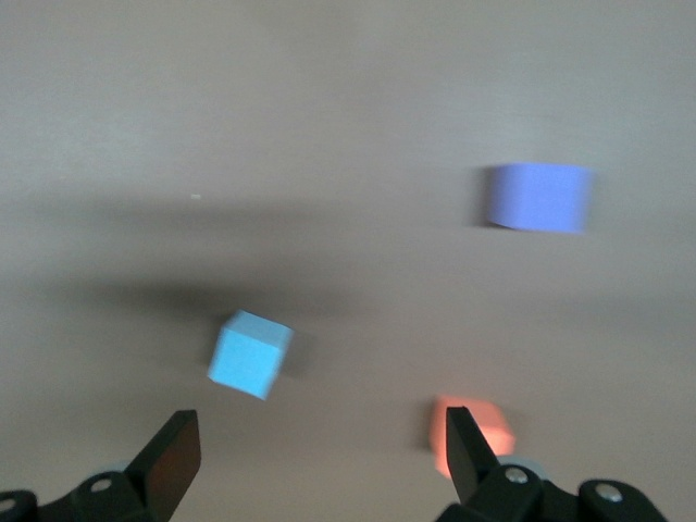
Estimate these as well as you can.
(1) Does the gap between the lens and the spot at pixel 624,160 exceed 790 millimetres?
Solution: nope
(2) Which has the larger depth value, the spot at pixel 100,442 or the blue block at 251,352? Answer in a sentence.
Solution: Between the spot at pixel 100,442 and the blue block at 251,352, the greater distance from the camera belongs to the spot at pixel 100,442.
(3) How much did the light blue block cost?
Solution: I can't tell from the photo.
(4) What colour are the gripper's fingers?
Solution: The gripper's fingers are black.
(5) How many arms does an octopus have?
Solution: An octopus has eight arms.
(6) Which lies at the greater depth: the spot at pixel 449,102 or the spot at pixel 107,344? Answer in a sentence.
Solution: Looking at the spot at pixel 449,102 and the spot at pixel 107,344, the one further back is the spot at pixel 107,344.
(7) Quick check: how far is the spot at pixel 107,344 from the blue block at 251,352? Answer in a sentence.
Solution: The straight-line distance between the spot at pixel 107,344 and the blue block at 251,352 is 210 millimetres.
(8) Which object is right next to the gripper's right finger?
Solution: The orange-red block is right next to the gripper's right finger.
